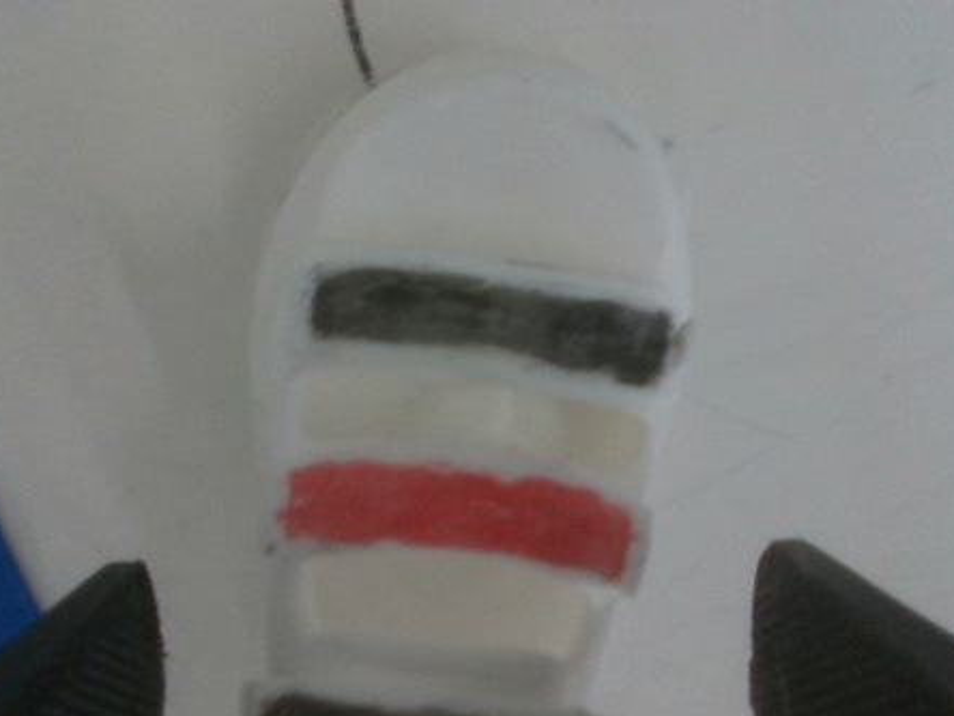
[INFO] the white shoe near (465, 388) distance to camera: 10 cm.
